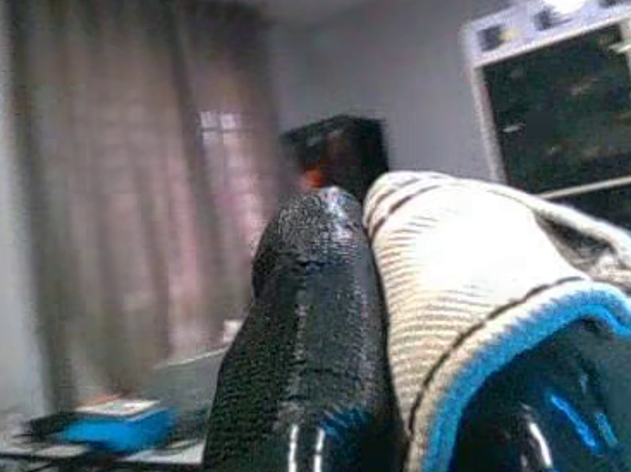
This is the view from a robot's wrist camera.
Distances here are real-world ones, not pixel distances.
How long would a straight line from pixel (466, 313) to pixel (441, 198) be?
Approximately 0.9 in

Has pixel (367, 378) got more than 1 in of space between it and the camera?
Yes

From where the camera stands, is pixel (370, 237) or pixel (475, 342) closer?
Pixel (475, 342)

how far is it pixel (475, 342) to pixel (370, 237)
Approximately 1.0 in

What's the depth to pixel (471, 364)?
Approximately 2.3 in

